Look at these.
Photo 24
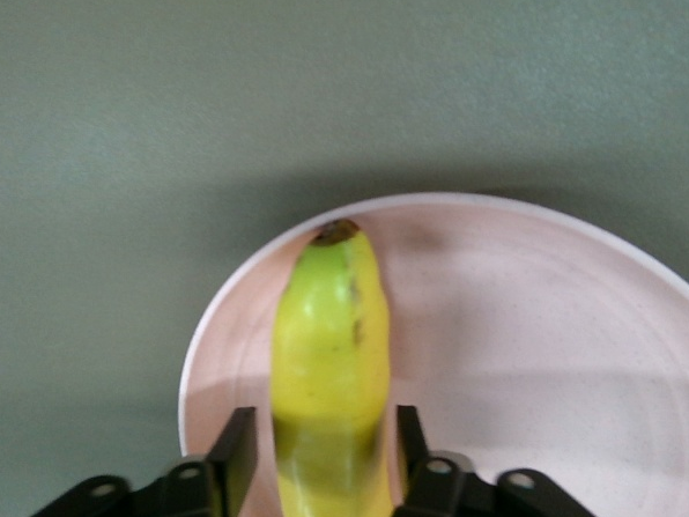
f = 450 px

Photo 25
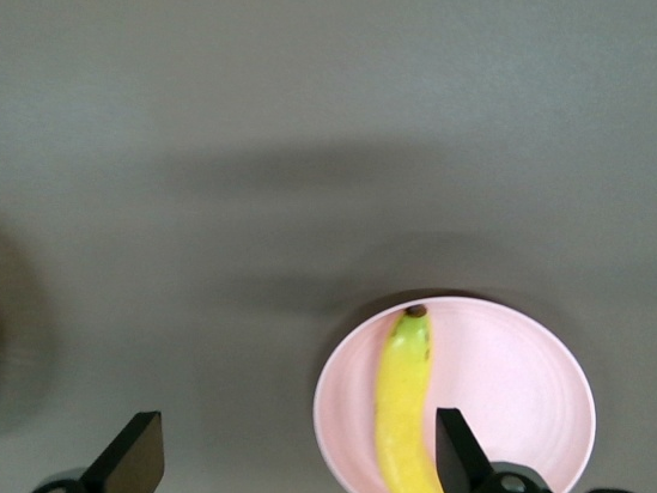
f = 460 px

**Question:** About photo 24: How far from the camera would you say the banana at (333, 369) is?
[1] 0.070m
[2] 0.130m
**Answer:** [2] 0.130m

